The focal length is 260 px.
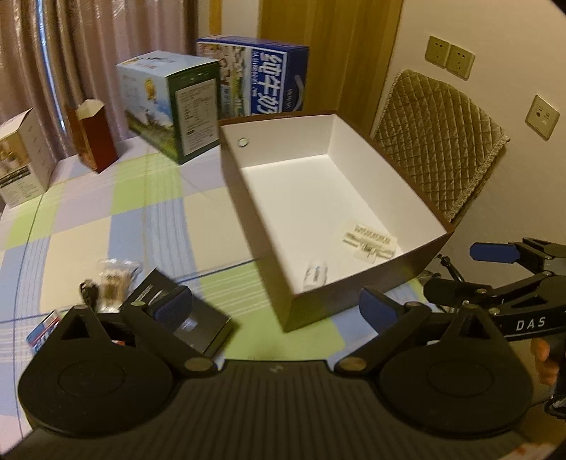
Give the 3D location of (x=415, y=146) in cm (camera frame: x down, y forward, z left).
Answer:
(-25.3, 73.2, -44.2)

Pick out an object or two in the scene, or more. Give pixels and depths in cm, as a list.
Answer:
- small white bottle [316,275]: 35.7 cm
- open brown box [342,296]: 28.6 cm
- pale plastic strip pack [370,240]: 39.6 cm
- flat black case [198,318]: 28.3 cm
- table [105,226]: 40.8 cm

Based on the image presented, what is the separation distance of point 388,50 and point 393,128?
0.292 metres

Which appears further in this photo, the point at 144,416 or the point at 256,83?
the point at 256,83

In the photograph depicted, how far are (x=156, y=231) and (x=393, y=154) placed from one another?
77.0cm

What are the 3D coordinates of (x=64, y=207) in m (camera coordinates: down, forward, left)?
(-0.039, 0.426, 0.449)

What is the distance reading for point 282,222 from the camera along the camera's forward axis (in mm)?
444

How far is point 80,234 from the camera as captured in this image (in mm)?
390

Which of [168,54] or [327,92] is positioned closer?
[168,54]

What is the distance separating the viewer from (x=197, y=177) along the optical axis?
0.507 metres

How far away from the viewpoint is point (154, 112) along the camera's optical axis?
18.52 inches

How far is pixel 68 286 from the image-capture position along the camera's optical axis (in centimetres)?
32.2

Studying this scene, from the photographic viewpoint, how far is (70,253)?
362 millimetres

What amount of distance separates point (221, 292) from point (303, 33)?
0.666 metres

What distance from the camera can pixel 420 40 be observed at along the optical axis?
1.983 feet

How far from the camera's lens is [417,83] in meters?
0.649

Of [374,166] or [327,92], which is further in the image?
[327,92]

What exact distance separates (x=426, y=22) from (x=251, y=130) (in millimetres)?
704
